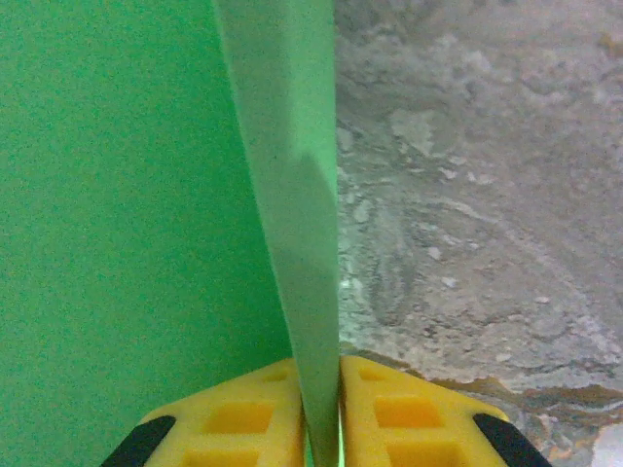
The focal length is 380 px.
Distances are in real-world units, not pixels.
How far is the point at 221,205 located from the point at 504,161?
6.6 cm

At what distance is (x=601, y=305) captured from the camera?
6.8 centimetres

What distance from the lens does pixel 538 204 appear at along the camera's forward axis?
0.228 feet

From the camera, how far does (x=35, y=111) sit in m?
0.103

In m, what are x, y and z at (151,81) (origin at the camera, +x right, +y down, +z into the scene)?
(-0.041, -0.038, 0.094)

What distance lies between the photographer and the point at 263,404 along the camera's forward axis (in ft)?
0.227

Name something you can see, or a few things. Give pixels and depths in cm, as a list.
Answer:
- paper plane [117, 195]: 10.5 cm
- marbled table [487, 213]: 7.4 cm

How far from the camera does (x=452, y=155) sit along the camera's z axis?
0.246 ft

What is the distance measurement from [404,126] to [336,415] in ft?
0.199

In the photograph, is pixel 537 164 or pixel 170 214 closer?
pixel 537 164

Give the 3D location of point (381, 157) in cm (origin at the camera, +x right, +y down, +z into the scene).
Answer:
(1.4, -1.7, 8.3)

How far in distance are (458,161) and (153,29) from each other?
77 mm

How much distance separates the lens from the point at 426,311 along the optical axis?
8.6 centimetres

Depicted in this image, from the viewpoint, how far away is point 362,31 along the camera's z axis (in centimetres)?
7.8

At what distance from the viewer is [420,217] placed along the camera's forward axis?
0.082m

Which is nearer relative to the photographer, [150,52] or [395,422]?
[395,422]

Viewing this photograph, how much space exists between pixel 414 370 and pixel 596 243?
0.156ft

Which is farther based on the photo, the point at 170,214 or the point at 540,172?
the point at 170,214
